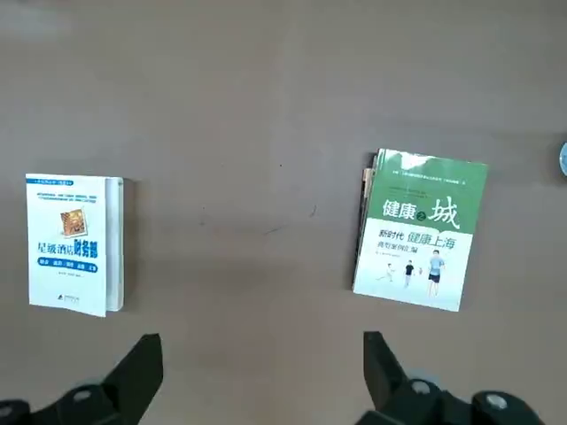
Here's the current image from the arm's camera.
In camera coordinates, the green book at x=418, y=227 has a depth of 0.56 m.
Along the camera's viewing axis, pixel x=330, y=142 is 0.59 m out.
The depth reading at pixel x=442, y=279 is 0.57 m.
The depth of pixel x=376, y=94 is 0.58 m.
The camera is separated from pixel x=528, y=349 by 0.60 m.
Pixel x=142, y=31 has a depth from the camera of 0.59 m.
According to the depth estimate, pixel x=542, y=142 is 0.57 m from the camera.
